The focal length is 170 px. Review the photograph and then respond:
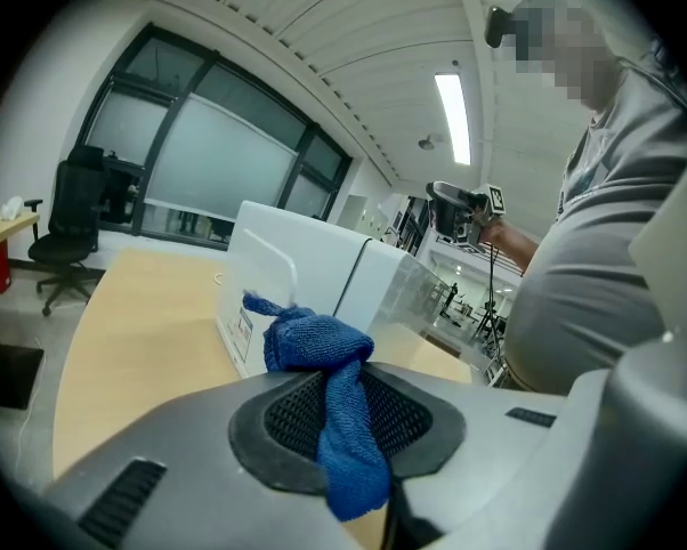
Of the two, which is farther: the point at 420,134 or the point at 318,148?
the point at 318,148

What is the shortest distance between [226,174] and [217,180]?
146 mm

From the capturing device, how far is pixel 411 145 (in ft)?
7.718

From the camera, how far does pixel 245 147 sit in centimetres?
178.9

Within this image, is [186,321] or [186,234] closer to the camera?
[186,321]

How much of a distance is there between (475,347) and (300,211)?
4.062 meters

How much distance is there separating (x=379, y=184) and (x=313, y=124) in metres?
1.810

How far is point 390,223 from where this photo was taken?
446.8cm

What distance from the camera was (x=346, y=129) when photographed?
2254 millimetres

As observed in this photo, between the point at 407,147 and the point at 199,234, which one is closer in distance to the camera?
the point at 199,234

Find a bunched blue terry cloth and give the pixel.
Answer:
(309, 339)

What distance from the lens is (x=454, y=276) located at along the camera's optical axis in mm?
8270

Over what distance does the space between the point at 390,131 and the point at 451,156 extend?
1024 mm

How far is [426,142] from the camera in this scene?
168.7 cm

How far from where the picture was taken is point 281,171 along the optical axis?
229.6 cm

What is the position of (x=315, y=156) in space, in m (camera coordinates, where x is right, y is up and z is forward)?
(-0.478, 2.018, 2.610)

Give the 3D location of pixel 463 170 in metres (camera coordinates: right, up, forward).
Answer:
(1.994, 1.755, 2.283)

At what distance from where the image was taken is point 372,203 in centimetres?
282.6
